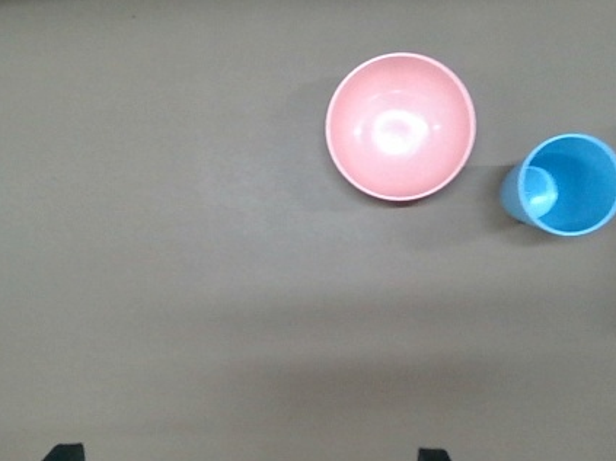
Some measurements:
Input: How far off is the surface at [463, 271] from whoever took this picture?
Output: ~58.0 centimeters
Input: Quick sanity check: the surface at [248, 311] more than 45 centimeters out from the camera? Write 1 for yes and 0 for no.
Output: 1
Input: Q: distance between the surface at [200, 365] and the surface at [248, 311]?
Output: ~7.8 centimeters
